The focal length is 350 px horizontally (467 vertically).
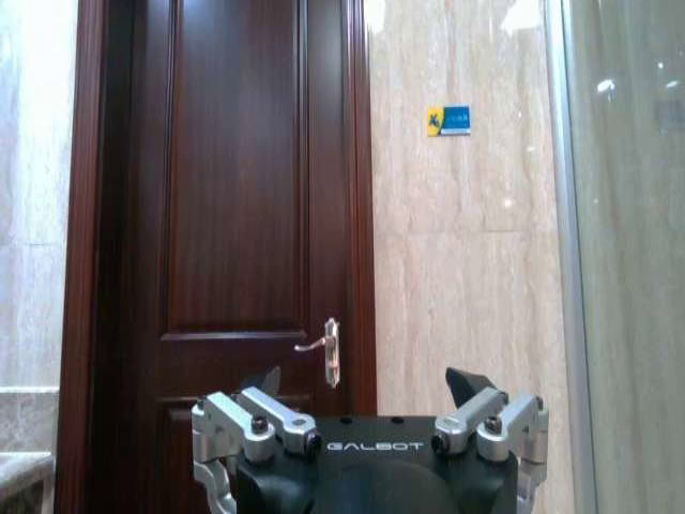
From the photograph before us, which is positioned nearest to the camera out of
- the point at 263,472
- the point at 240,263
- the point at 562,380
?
the point at 263,472

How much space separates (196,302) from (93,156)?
0.40 m

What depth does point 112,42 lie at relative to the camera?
39.51 inches

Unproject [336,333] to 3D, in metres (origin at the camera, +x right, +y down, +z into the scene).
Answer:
(-0.027, 0.152, 0.987)

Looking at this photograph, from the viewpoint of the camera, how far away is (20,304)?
93.2 centimetres

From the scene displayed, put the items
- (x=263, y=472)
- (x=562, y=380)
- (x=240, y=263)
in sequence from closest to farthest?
(x=263, y=472) → (x=562, y=380) → (x=240, y=263)

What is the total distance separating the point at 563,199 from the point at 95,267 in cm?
125.3

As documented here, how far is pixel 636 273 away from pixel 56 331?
1402mm

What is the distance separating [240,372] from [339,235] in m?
0.41

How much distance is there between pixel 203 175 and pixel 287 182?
256 mm

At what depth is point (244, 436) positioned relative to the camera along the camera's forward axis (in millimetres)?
127

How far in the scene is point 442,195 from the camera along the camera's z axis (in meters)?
0.94

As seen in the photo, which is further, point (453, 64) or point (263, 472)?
point (453, 64)

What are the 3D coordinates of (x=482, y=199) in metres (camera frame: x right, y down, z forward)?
(0.367, -0.127, 0.935)

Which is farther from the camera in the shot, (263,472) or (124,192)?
(124,192)

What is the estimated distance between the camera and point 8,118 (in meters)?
0.99

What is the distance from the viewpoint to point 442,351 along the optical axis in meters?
0.89

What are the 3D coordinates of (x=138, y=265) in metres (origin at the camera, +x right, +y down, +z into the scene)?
(-0.616, 0.006, 1.023)

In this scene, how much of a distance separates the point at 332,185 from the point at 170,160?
1.635 ft

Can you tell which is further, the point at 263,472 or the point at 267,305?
the point at 267,305

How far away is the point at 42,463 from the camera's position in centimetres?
83.5

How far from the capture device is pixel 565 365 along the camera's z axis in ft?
2.88

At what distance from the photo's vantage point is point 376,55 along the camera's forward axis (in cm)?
97.7
